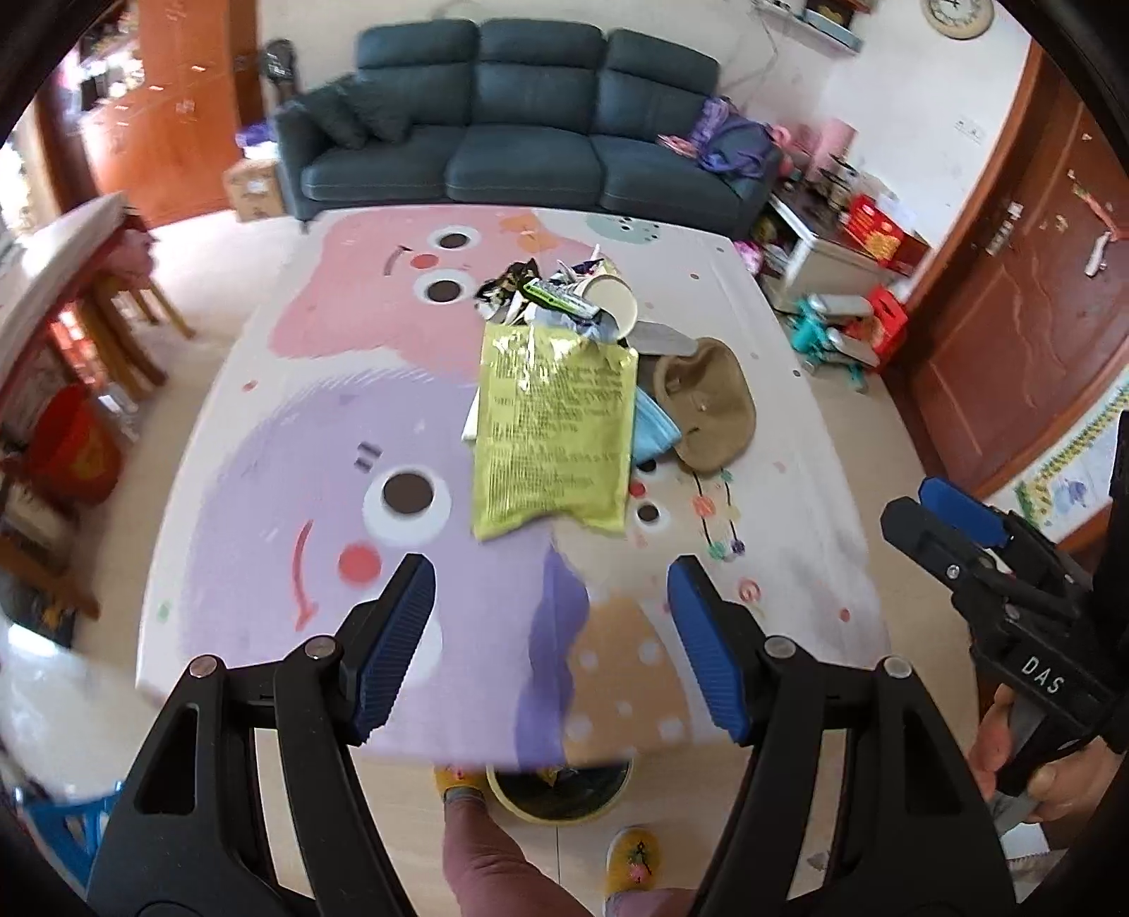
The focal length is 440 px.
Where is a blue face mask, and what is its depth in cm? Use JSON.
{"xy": [656, 431], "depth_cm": 38.3}
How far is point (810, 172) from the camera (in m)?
1.93
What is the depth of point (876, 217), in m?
1.50
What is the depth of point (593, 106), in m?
1.80
